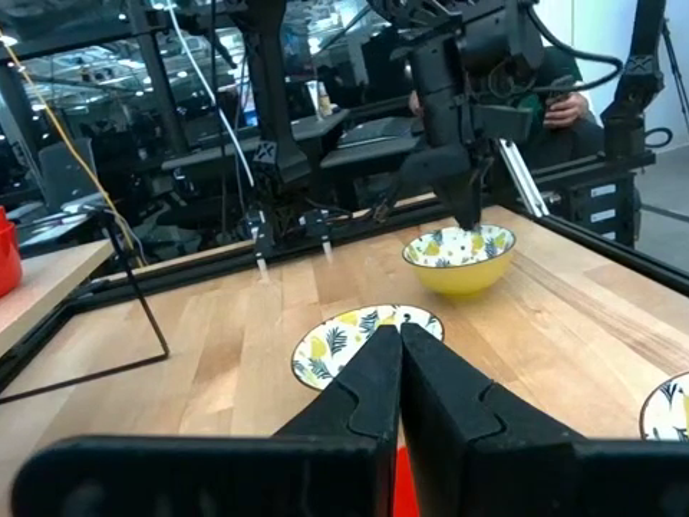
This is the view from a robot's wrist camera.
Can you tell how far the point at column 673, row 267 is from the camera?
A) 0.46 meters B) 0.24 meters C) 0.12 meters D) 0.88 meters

A) 0.46 meters

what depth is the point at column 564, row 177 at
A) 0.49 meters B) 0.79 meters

B) 0.79 meters

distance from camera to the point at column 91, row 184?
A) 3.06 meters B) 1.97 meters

A) 3.06 meters

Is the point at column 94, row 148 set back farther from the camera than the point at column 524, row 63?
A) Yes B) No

A) Yes

